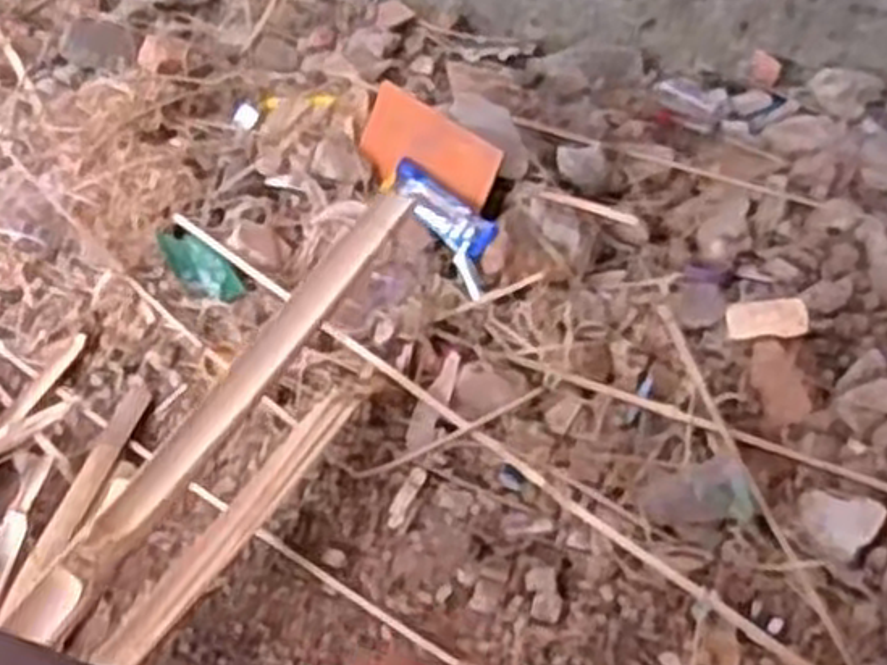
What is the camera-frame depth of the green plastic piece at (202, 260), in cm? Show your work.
Opposite edges: (157, 236), (245, 294)
Real size across the line of sight ≈ 11.1 cm
Size in the image = √((245 - 157)² + (294 - 236)²) = 105 px
Focal length ≈ 1180 px
Distance = focal length × real size / size in the image = 1180 × 11.1 / 105 = 124.7 cm
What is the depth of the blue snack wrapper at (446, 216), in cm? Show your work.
Opposite edges: (395, 178), (488, 248)
Real size across the line of sight ≈ 12.7 cm
Size in the image = √((488 - 395)² + (248 - 178)²) = 116 px
Distance = focal length × real size / size in the image = 1180 × 12.7 / 116 = 129.2 cm
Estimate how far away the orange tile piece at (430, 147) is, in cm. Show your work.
Opposite edges: (363, 124), (497, 176)
Real size across the line of sight ≈ 16.2 cm
Size in the image = √((497 - 363)² + (176 - 124)²) = 144 px
Distance = focal length × real size / size in the image = 1180 × 16.2 / 144 = 132.8 cm
